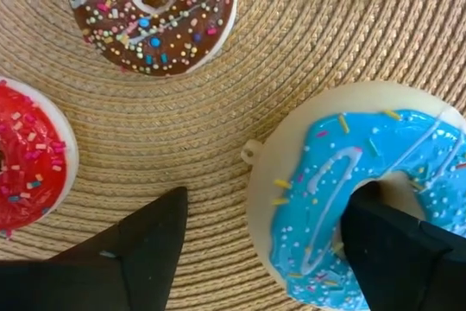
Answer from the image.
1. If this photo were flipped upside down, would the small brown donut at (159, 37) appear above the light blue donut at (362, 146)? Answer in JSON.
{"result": "no"}
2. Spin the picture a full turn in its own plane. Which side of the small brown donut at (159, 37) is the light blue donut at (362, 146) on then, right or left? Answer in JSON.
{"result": "right"}
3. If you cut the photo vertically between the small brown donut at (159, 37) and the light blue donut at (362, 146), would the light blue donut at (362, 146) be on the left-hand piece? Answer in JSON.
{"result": "no"}
